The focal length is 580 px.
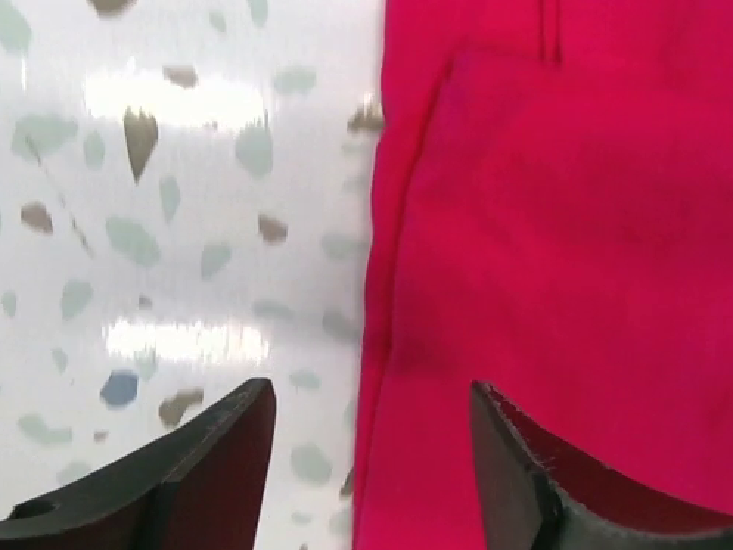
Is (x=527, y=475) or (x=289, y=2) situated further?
(x=289, y=2)

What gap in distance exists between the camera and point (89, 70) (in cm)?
19.1

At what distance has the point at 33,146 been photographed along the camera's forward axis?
0.643ft

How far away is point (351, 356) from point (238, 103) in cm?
9.5

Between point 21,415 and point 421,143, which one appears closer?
point 421,143

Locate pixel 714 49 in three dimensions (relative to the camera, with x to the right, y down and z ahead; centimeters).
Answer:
(11.2, -7.3, 18.0)

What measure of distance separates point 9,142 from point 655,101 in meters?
0.212

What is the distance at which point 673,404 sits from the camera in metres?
0.207

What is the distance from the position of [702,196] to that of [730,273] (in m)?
0.031

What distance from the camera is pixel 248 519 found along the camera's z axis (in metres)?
0.122

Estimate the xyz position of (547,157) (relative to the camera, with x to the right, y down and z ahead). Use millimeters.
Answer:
(60, -39, 189)

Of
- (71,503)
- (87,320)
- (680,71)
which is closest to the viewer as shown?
(71,503)

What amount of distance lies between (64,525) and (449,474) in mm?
173

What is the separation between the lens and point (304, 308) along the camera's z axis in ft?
0.682

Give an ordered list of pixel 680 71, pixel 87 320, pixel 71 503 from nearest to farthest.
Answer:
pixel 71 503
pixel 680 71
pixel 87 320

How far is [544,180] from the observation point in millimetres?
191

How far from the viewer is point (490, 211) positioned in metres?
0.194

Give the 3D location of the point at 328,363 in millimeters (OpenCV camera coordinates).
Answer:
(-14, 33, 212)

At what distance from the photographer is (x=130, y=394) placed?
0.214 meters

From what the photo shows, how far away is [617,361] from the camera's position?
204 mm

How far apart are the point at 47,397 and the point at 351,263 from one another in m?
0.122

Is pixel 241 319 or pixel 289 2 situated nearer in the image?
pixel 289 2

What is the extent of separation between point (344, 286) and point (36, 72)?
0.395 feet
